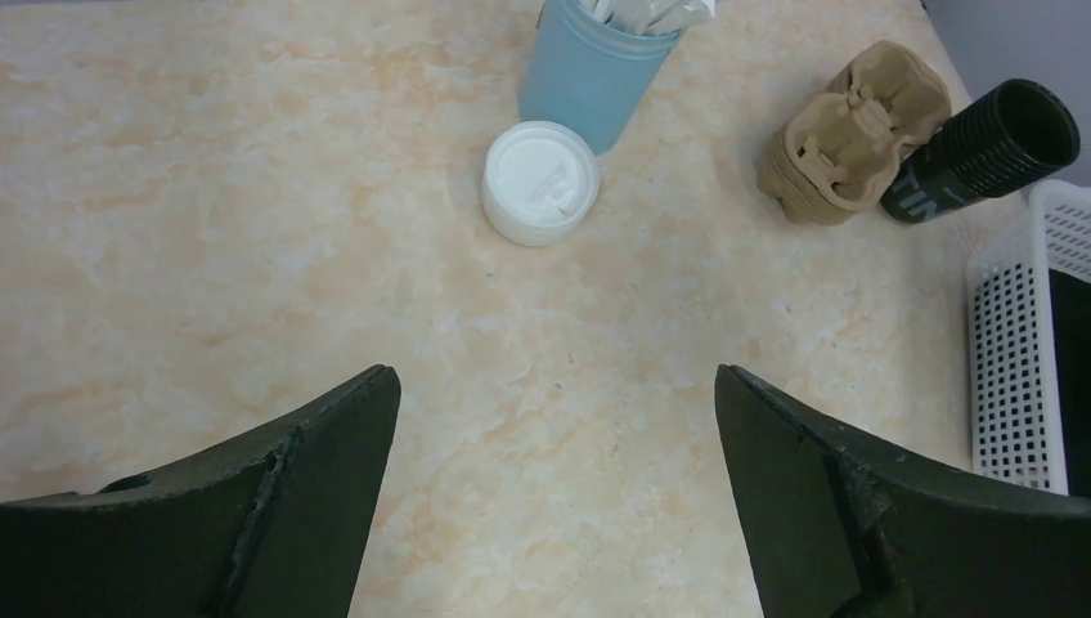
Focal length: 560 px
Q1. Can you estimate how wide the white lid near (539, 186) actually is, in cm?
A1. Around 9.5 cm, I'd say.

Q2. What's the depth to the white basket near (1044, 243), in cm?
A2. It's 48.5 cm away.

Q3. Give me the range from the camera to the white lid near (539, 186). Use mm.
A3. The white lid near (539, 186) sits about 456 mm away.

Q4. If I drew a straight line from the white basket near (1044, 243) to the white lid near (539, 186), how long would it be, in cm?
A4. The distance is about 44.8 cm.

